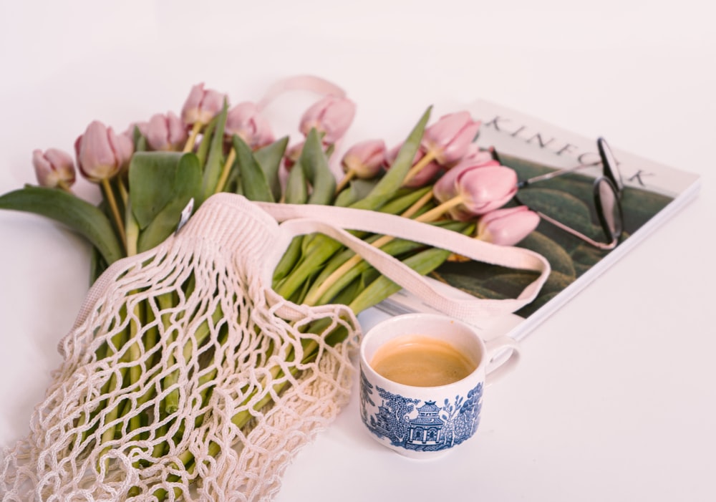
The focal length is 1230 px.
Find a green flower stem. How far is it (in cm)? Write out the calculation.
Pixel: (365, 266)
Opposite edges: (306, 298), (468, 223)
Size in the image = sqrt((468 - 306)**2 + (298 - 223)**2) = 179 px
Physical size ~ 13.4 cm
Distance from the camera = focal length * physical size / size in the image = 1230 * 13.4 / 179 = 92.1 cm
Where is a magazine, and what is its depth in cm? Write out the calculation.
Pixel: (560, 204)
Opposite edges: (385, 313), (634, 155)
Size in the image = sqrt((634 - 385)**2 + (313 - 155)**2) = 295 px
Physical size ~ 24.8 cm
Distance from the camera = focal length * physical size / size in the image = 1230 * 24.8 / 295 = 103.4 cm
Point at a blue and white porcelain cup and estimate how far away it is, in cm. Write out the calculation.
Pixel: (429, 404)
Opposite edges: (370, 434), (508, 336)
Size in the image = sqrt((508 - 370)**2 + (434 - 336)**2) = 169 px
Physical size ~ 10.7 cm
Distance from the camera = focal length * physical size / size in the image = 1230 * 10.7 / 169 = 77.9 cm
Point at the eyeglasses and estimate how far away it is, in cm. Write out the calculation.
Pixel: (601, 195)
Opposite edges: (493, 149), (622, 219)
Size in the image = sqrt((622 - 493)**2 + (219 - 149)**2) = 147 px
Physical size ~ 12.1 cm
Distance from the camera = focal length * physical size / size in the image = 1230 * 12.1 / 147 = 101.2 cm
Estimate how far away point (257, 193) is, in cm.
96.3
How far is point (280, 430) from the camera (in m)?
0.807
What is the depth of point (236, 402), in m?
0.806
